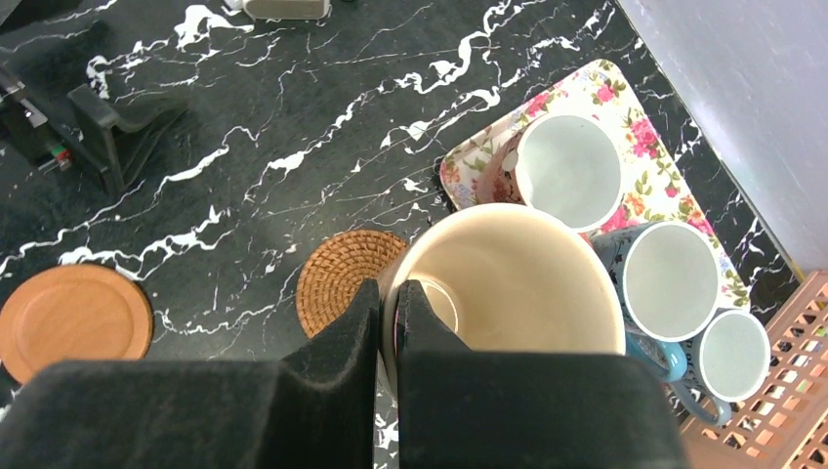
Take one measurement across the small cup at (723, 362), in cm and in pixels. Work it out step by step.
Actual size ≈ 9.4 cm
Opposite edges: (683, 404), (761, 324)
Apparent size = √((761 - 683)² + (404 - 324)²) = 112 px
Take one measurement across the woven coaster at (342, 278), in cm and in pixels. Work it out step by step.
Actual size ≈ 9.0 cm
Opposite edges: (297, 312), (380, 231)
Apparent size = √((380 - 297)² + (312 - 231)²) = 116 px
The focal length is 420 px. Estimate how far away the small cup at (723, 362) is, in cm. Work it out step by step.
Distance from the camera = focal length × actual size / apparent size = 420 × 9.4 / 112 = 35.2 cm
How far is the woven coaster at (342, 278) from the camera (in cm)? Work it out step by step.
Distance from the camera = focal length × actual size / apparent size = 420 × 9.0 / 116 = 32.6 cm
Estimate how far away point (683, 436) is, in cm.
39.7
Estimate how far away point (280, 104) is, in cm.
33.4
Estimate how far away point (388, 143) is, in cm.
35.4
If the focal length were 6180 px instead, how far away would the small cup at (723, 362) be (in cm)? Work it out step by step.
Distance from the camera = focal length × actual size / apparent size = 6180 × 9.4 / 112 = 518.7 cm
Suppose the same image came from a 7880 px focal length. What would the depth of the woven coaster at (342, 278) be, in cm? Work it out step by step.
Distance from the camera = focal length × actual size / apparent size = 7880 × 9.0 / 116 = 611.4 cm
